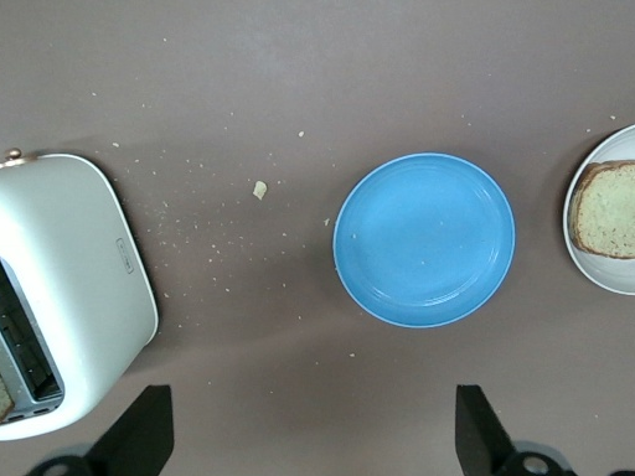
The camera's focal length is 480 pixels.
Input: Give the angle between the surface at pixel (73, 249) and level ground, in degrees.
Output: 89 degrees
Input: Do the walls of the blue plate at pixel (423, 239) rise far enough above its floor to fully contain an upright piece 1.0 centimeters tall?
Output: Yep
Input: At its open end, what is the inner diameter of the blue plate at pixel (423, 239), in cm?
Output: 18.6 centimeters
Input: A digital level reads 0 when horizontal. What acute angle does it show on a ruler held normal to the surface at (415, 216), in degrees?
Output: 89 degrees
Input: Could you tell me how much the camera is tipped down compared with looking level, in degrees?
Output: 73 degrees
